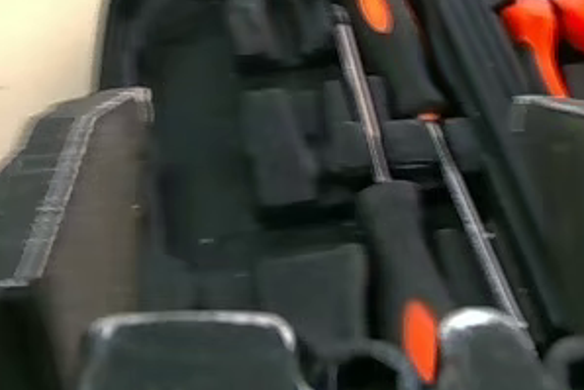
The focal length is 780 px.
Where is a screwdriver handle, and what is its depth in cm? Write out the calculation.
Pixel: (385, 24)
Endpoints: (361, 49), (418, 28)
Apparent size = √((418 − 361)² + (49 − 28)²) = 61 px
Physical size ≈ 2.5 cm
Depth = focal length × physical size ÷ apparent size = 780 × 2.5 ÷ 61 = 32.0 cm
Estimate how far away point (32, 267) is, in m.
0.07
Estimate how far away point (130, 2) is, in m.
0.34
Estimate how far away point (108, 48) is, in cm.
31.0
